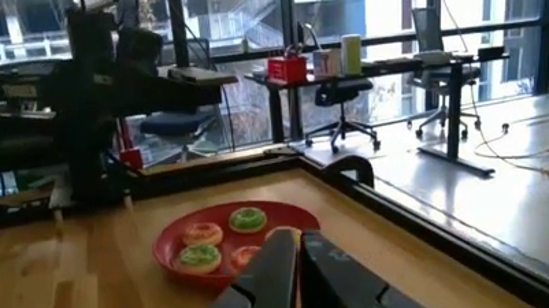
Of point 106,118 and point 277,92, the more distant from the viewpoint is point 277,92.
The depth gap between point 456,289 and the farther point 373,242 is 10 cm.
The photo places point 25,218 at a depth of 66 cm.
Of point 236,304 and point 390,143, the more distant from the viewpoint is point 390,143.
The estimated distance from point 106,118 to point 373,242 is 43 cm.
